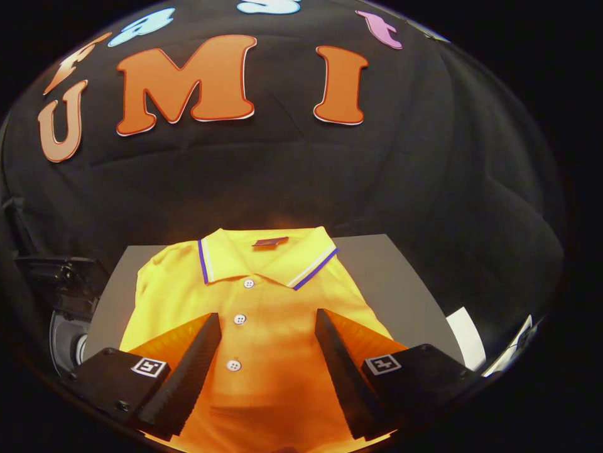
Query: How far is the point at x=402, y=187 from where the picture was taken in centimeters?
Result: 85.5 centimeters
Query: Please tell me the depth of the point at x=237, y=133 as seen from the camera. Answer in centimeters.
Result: 53.8 centimeters
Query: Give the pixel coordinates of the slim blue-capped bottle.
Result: The camera can't see the slim blue-capped bottle from here.
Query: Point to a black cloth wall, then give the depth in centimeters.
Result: x=264, y=182, 66.8 centimeters
